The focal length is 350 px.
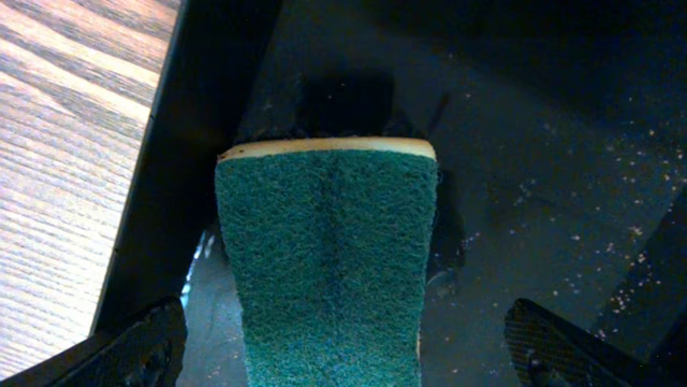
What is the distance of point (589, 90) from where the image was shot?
0.357 feet

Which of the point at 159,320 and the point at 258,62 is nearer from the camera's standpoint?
the point at 159,320

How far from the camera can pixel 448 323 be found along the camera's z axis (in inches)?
5.02

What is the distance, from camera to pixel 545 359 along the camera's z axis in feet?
0.26

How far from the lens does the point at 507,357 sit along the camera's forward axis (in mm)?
132

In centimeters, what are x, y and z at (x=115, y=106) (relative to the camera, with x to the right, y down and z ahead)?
(-7.2, -2.7, 10.8)

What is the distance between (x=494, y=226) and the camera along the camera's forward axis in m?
0.12

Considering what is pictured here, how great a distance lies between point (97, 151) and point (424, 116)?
10.6cm

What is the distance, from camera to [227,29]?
82 mm

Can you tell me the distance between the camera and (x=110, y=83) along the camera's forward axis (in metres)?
0.11

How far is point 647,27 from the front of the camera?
0.10 metres

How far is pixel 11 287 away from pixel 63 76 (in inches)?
3.07

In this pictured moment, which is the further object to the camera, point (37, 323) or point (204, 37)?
point (37, 323)

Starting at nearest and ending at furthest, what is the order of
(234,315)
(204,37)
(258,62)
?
1. (204,37)
2. (258,62)
3. (234,315)

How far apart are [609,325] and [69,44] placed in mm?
206

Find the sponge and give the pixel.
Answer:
(327, 270)

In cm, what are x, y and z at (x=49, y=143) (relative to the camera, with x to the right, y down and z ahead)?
(-9.5, -1.6, 11.1)

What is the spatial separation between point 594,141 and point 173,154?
125mm
